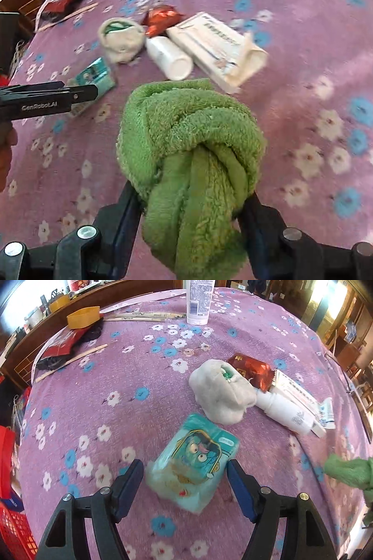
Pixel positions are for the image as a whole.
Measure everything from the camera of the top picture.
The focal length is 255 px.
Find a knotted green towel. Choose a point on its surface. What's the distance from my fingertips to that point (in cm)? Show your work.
Where the fingertips would meet: at (189, 188), depth ≈ 12.9 cm
Knotted green towel: at (191, 138), depth ≈ 10.0 cm
Ahead = object depth − fingertip depth = 10.0 − 12.9 = -2.9 cm
Right of the fingertips ≈ 0.1 cm
Down from the fingertips ≈ -2.8 cm
Total distance = √(ahead² + right² + down²) = √((-2.9)² + 0.1² + (-2.8)²) = 4.0 cm
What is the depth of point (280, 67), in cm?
22.7
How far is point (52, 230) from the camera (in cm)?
23.6
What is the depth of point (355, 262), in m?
0.057
